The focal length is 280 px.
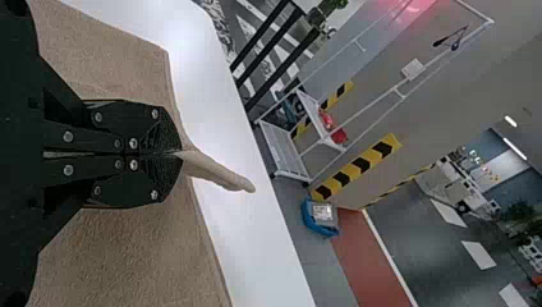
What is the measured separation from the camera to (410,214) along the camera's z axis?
4.053 meters

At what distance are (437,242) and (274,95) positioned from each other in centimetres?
331.4

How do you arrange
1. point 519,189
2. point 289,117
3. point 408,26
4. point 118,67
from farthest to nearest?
point 519,189 → point 289,117 → point 408,26 → point 118,67

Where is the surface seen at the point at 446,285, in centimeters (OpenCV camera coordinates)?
(199.6, 155.4, 319.8)

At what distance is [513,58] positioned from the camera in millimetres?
1568

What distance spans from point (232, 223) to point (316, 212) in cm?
171.0

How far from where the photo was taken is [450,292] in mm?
3144

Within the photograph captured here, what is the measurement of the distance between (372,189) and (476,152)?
10069mm

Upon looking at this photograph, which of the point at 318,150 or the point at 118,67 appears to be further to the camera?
the point at 318,150

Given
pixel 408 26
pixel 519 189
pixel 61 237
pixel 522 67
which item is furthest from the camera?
pixel 519 189

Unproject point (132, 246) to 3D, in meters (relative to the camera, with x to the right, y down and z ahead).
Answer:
(-0.123, 0.081, 0.237)

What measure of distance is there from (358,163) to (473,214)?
901.2 centimetres

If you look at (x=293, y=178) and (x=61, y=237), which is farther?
(x=293, y=178)

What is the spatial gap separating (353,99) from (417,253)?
7.063 feet

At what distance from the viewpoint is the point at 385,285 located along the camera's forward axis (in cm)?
220.9

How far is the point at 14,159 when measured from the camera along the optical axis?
9.6 cm

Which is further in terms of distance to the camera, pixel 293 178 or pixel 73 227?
pixel 293 178

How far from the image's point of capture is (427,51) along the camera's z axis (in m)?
1.876

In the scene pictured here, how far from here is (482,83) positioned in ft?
5.475

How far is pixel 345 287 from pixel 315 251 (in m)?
0.310

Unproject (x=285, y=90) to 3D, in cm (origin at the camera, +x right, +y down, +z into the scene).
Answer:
(10.5, -61.6, 275.7)

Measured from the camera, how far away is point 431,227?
4.401 meters

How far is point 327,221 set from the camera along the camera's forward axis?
1.981 m
